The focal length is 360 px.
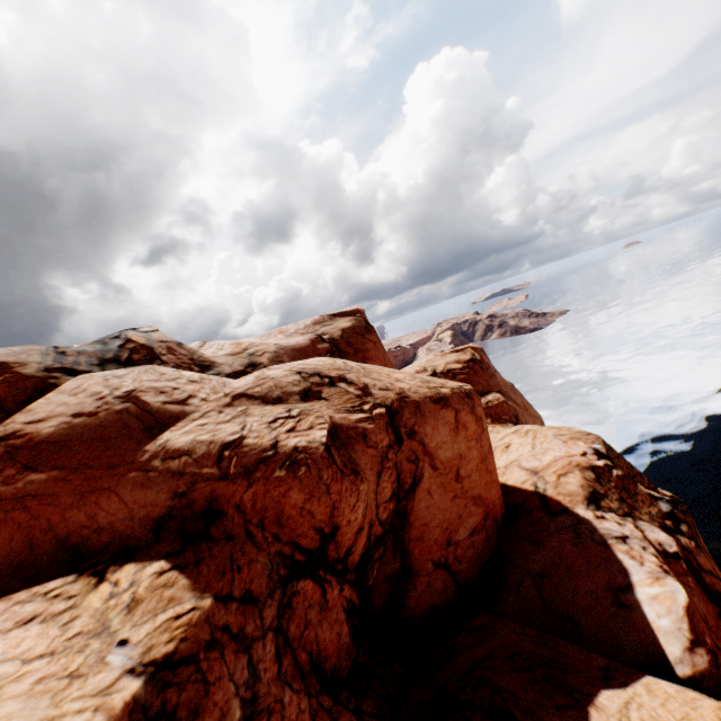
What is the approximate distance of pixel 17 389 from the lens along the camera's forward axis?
1325 centimetres

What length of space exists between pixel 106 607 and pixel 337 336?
723 inches

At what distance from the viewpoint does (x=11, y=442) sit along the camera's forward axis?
37.3 ft

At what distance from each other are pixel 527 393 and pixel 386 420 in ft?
223

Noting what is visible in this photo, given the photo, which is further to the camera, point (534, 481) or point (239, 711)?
point (534, 481)

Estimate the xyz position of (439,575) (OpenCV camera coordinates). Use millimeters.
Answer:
(3532, 9544, 16031)

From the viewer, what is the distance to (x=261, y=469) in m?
11.5

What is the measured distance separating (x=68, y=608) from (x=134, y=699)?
313 cm

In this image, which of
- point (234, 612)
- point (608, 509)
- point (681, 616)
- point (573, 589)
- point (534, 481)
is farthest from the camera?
point (534, 481)

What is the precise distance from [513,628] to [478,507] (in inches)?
221

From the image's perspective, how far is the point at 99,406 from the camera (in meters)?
12.9

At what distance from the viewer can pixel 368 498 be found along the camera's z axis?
12.7m

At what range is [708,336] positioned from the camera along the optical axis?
2744 inches

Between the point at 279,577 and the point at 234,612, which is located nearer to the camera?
the point at 234,612

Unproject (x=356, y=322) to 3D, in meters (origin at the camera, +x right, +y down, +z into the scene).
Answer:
(-0.29, -2.80, 26.72)

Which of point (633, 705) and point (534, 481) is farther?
point (534, 481)

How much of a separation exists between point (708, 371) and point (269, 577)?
7409cm

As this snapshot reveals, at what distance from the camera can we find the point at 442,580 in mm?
16078

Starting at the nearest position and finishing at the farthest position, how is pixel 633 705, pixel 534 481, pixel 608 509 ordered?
pixel 633 705
pixel 608 509
pixel 534 481

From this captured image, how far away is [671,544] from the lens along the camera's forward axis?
52.8 ft

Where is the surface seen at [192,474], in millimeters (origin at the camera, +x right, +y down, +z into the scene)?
(-5300, 3598, 11344)

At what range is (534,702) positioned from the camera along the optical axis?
9852 mm

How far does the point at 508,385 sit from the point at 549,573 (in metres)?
30.3
